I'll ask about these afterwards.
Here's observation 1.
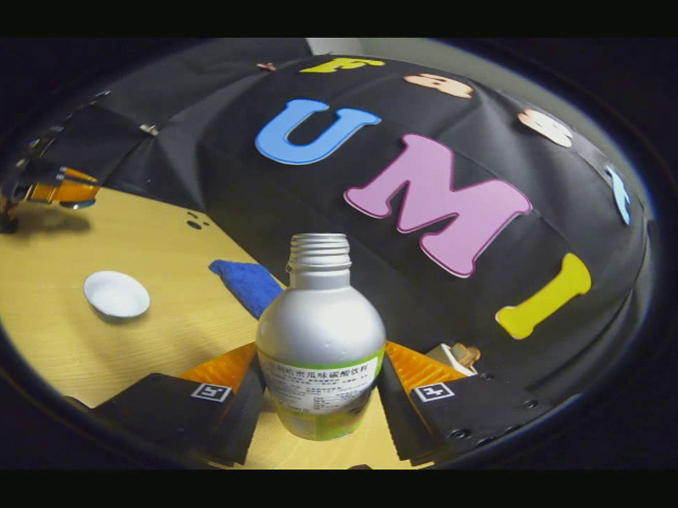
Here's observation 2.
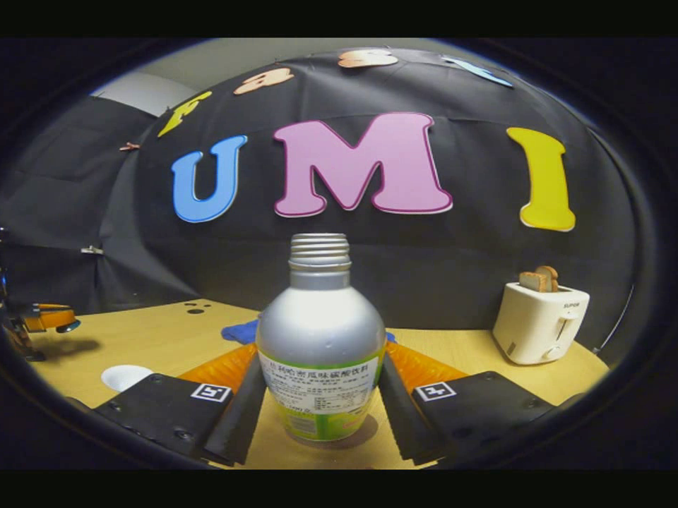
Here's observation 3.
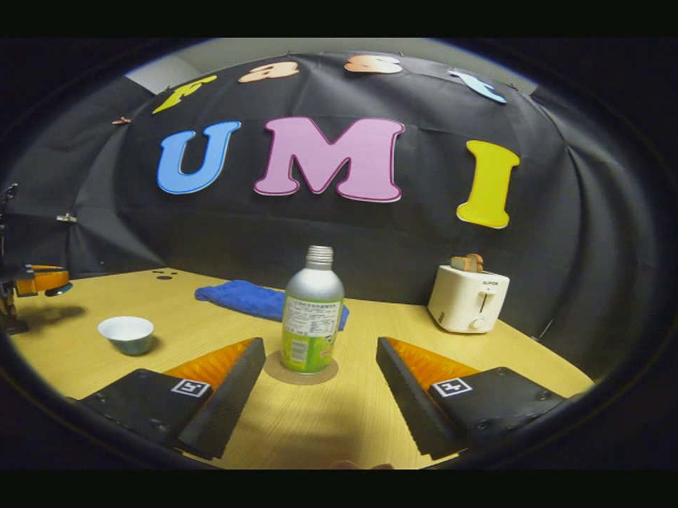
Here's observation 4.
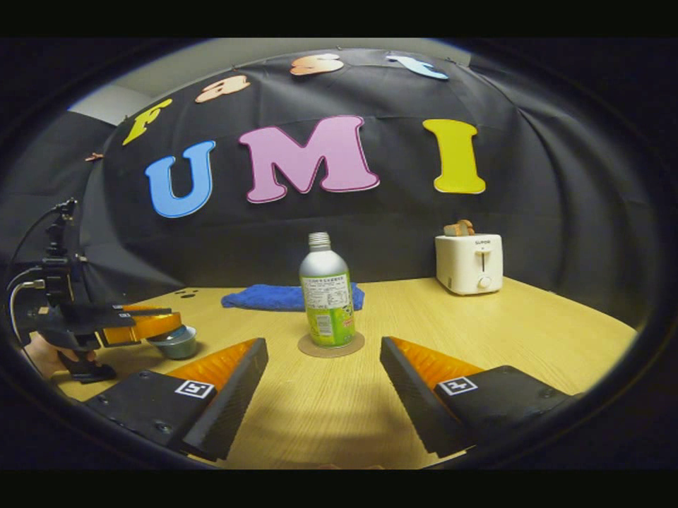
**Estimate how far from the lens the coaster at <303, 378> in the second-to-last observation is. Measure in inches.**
8.8 inches

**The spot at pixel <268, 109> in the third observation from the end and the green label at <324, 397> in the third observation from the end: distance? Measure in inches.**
25.9 inches

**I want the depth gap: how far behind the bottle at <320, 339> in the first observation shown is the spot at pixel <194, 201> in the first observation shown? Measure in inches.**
19.5 inches

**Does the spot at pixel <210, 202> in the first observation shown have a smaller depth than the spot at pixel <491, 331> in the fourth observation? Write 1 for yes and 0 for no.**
0

